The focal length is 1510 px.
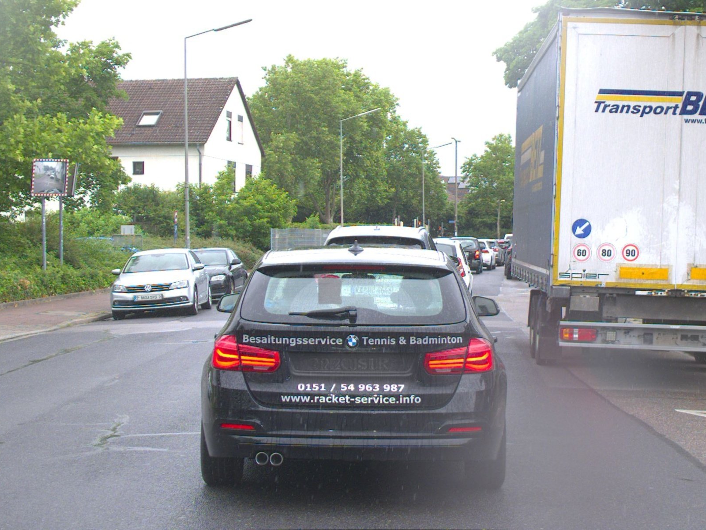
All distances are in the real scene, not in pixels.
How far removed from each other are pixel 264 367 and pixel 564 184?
783 centimetres

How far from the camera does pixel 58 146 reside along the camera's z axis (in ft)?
126

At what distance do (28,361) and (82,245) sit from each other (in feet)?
88.1

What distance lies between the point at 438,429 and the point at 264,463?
929 mm

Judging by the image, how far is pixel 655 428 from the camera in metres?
12.6

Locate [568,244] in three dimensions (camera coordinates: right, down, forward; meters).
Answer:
(2.18, -0.20, 15.22)

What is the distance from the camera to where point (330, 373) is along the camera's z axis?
806 cm

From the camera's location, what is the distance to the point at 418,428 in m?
8.04

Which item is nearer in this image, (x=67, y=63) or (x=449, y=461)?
(x=449, y=461)

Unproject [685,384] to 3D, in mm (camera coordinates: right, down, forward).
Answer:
(3554, 1260, 16125)

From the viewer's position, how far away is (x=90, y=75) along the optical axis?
40.2 m

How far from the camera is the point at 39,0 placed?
37437 mm

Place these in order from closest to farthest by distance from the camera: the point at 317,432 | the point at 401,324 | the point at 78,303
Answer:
the point at 317,432, the point at 401,324, the point at 78,303

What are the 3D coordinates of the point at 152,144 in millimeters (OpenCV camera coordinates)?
(-10384, -6194, 78235)

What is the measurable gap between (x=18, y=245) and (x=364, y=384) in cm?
3046

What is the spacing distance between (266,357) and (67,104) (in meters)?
39.6

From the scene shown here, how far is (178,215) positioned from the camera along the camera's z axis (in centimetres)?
6991

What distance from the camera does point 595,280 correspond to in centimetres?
1528

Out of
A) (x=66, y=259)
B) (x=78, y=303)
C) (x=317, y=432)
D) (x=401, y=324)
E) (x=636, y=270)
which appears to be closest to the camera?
(x=317, y=432)

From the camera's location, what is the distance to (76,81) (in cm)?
4711

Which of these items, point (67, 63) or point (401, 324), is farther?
point (67, 63)

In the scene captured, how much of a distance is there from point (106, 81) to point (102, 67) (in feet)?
3.34

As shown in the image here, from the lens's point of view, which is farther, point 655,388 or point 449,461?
point 655,388
